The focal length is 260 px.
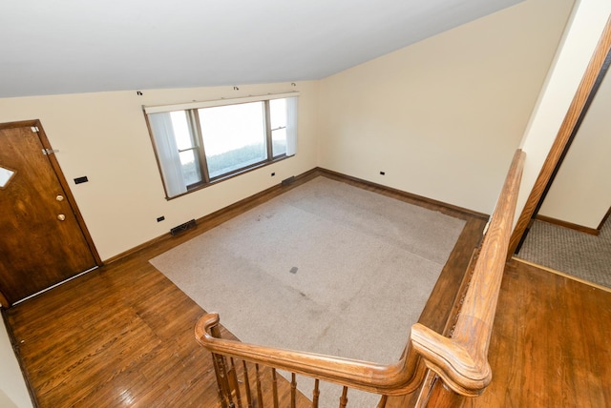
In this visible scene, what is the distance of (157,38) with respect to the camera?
1673 millimetres

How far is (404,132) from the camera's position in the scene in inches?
181

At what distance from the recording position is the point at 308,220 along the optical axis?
419cm

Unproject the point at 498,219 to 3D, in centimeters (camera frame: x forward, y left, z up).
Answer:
(128, -96, -8)

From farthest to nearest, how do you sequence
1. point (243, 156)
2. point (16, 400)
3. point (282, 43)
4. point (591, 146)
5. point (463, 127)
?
point (243, 156)
point (463, 127)
point (591, 146)
point (282, 43)
point (16, 400)

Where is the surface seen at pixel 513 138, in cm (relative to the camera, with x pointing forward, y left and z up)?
(366, -296, 93)

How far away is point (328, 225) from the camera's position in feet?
13.3

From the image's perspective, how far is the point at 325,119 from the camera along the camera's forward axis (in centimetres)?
563

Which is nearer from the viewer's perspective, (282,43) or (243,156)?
(282,43)

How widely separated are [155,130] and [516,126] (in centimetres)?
484

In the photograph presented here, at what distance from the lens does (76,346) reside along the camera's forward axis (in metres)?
2.29

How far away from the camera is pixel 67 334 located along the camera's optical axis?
2398 mm

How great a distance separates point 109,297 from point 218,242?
1.33 meters

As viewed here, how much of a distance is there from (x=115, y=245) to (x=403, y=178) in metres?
4.70

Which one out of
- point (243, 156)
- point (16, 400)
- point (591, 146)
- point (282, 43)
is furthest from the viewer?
point (243, 156)

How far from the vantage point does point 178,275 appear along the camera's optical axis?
3.09 meters

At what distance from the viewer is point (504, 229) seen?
1160 mm

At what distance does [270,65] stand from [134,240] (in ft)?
9.44

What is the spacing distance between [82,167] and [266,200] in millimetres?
2644

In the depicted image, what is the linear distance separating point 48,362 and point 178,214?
2.04m

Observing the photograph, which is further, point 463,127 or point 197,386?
point 463,127

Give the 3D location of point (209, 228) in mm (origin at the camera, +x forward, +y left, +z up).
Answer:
(3982, 1485, -377)

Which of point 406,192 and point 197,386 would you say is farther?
point 406,192
